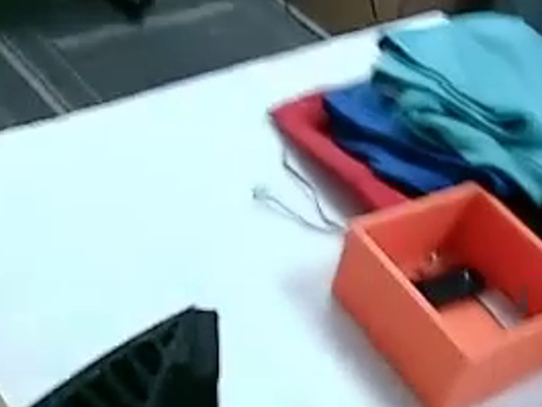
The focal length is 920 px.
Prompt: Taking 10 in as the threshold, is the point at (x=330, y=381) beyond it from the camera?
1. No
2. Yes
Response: 2. Yes

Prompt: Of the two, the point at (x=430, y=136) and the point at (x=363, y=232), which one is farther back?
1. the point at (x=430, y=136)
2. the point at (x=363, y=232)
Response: 1. the point at (x=430, y=136)

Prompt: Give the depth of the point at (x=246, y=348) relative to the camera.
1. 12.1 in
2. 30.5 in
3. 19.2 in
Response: 3. 19.2 in

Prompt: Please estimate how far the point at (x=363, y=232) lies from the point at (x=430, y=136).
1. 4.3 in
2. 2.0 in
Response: 1. 4.3 in

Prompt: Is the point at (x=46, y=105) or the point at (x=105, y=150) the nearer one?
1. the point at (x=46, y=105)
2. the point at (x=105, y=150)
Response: 2. the point at (x=105, y=150)

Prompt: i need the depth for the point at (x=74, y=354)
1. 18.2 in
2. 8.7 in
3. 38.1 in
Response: 1. 18.2 in

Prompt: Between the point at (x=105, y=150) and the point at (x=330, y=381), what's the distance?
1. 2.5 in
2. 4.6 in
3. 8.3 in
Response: 3. 8.3 in

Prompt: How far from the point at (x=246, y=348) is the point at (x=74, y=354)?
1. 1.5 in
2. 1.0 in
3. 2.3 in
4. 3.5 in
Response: 4. 3.5 in

